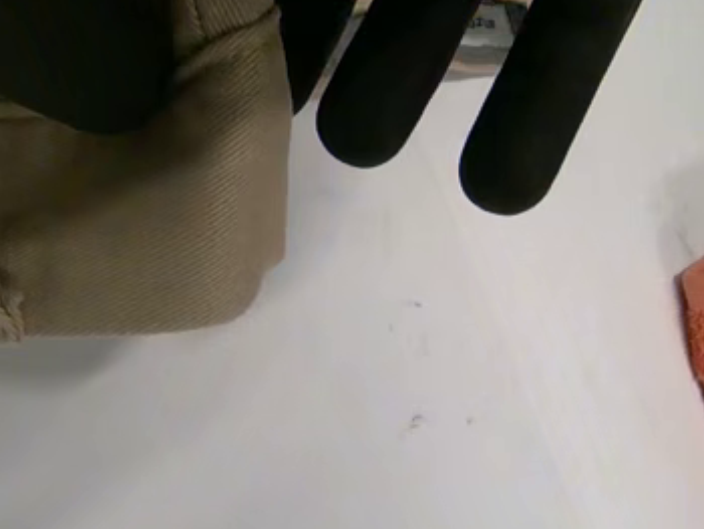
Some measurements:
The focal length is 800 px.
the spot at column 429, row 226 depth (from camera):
0.258 m.
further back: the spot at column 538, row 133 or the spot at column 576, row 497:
The spot at column 576, row 497.
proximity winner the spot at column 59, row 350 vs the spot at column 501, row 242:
The spot at column 59, row 350.
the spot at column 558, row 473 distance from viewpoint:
0.281 m.
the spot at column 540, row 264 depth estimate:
0.298 m.
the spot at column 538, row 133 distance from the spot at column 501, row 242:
0.161 m.
